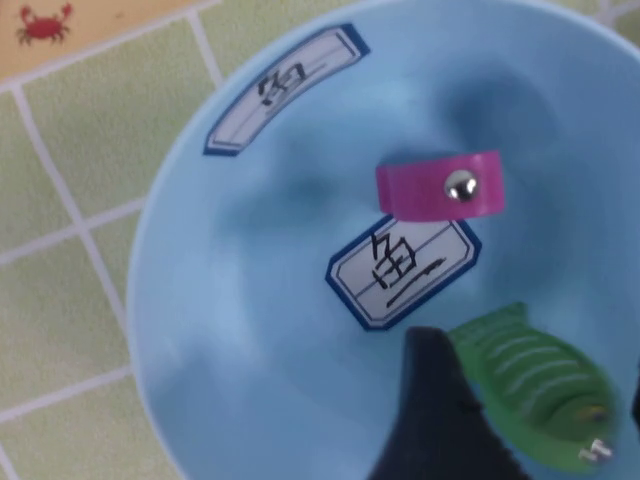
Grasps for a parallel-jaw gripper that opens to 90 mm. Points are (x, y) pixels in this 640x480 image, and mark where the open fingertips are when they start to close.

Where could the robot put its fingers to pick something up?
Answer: [[416, 110], [441, 254]]

